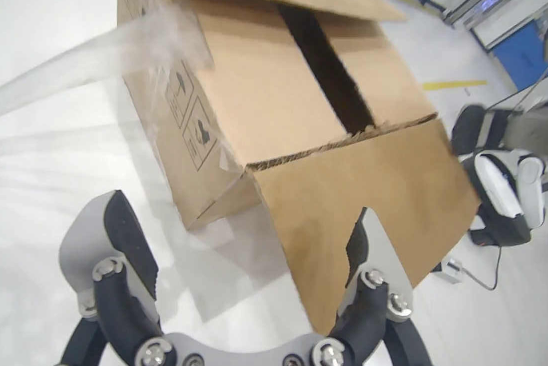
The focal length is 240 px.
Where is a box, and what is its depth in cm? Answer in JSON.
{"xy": [308, 117], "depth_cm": 16.9}
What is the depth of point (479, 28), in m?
4.027
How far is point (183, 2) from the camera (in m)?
0.153
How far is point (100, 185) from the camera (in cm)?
24.9
